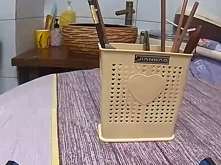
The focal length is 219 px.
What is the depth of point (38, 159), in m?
0.298
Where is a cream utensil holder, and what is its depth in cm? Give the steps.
Location: (145, 96)
Edge pixels: (100, 92), (183, 93)
Span in the image = √((183 − 100)² + (93 − 92)²) = 83 px
True span ≈ 13.2 cm
Distance from the camera = focal length × true span / span in the image = 219 × 13.2 / 83 = 34.8 cm
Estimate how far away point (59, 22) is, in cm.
125.2
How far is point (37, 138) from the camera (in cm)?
35.2
